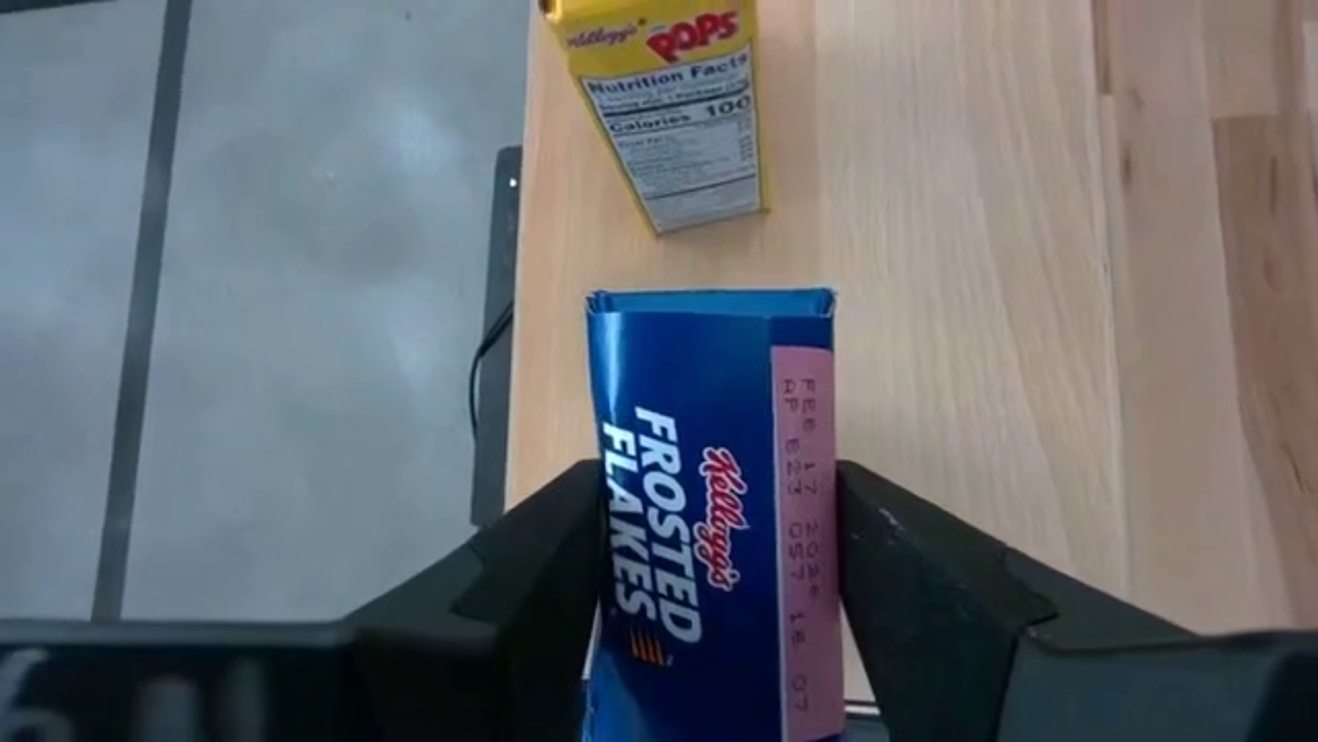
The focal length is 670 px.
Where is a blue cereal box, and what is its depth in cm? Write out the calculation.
Position in the image: (715, 666)
Edge pixels: (608, 515), (835, 515)
Apparent size = 835 - 608 = 227 px
Physical size ≈ 3.1 cm
Distance from the camera = focal length * physical size / apparent size = 670 * 3.1 / 227 = 9.1 cm
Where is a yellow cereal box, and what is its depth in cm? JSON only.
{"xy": [662, 52], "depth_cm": 13.2}
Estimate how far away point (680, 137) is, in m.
0.167
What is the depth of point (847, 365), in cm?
21.5
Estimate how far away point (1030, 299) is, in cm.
20.8
